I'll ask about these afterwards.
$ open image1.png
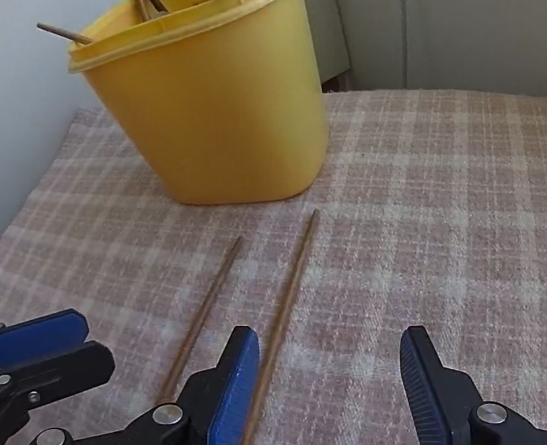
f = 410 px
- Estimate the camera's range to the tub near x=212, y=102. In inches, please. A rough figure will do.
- 8 inches
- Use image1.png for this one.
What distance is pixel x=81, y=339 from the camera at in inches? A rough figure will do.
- 7 inches
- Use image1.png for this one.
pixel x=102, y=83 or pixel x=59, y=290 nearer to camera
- pixel x=102, y=83
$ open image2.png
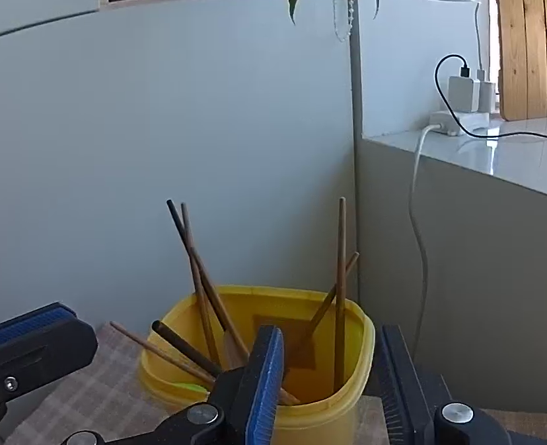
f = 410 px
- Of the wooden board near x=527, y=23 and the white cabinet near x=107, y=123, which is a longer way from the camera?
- the wooden board
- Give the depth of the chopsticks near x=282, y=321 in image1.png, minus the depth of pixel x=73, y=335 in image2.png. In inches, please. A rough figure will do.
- 3 inches
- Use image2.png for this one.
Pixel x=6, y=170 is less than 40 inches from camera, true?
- yes
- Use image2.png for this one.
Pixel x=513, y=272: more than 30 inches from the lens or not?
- no
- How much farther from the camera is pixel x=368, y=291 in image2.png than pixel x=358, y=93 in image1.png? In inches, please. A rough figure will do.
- 11 inches
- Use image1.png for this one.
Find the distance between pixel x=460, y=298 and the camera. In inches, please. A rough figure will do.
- 7 inches
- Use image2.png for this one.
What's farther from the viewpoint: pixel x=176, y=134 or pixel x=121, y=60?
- pixel x=176, y=134
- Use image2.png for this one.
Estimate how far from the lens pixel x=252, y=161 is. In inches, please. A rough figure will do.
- 19 inches
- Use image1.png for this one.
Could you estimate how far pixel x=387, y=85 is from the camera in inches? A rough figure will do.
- 22 inches
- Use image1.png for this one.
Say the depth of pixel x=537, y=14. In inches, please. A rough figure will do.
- 10 inches
